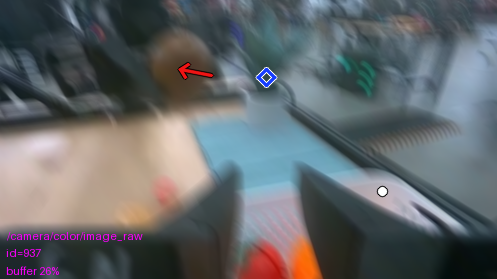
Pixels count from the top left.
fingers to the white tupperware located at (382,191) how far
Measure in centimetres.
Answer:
20.1 centimetres
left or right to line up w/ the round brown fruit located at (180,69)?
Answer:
Left
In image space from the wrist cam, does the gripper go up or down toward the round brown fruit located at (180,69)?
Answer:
Up
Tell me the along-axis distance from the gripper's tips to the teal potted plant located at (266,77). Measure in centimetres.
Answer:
43.7 centimetres
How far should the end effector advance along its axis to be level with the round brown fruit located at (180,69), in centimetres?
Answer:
10.9 centimetres
